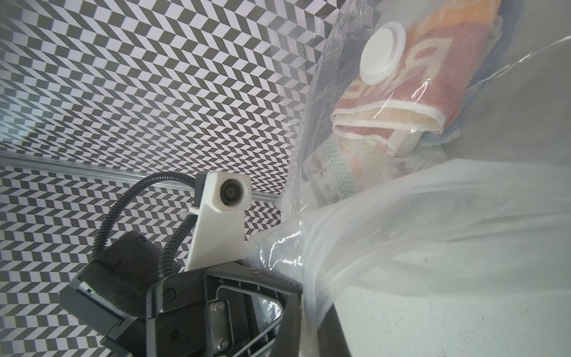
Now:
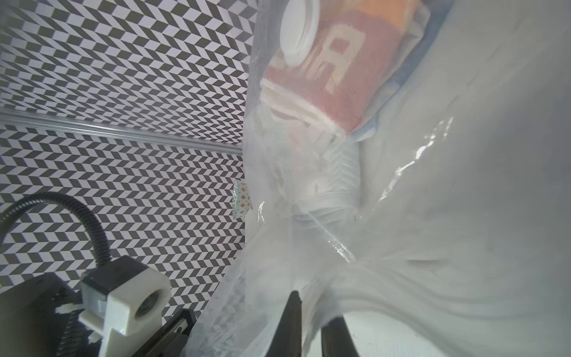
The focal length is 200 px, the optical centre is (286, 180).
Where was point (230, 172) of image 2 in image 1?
[266, 219]
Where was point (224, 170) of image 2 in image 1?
[261, 217]
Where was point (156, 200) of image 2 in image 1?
hidden
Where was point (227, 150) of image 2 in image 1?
[264, 198]
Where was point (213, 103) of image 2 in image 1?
[257, 155]
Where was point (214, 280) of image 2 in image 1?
hidden
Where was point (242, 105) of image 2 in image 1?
[283, 158]
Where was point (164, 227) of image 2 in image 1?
hidden
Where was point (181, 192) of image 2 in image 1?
hidden
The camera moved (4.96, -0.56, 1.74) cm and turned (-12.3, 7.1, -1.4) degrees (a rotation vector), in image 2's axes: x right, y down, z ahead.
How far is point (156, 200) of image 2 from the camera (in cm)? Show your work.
In image 1: hidden, so can't triangulate
Estimated depth ≈ 72.4 cm
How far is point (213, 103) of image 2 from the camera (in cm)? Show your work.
In image 1: (257, 155)
Lens distortion: small
Without the rotation = (257, 155) rotated by (12.3, -7.1, 1.4) degrees = (230, 107)
Shift in x = 230 - 213 = 17 px
Pixels from centre = 230 - 286 = -56 px
Depth = (focal length · move right - pixels from centre · move ahead) / shift = (200 · 4.96 - (-56) · 1.74) / 17 = (992 - (-97.44)) / 17 = 1089.44 / 17 = 64.1 cm
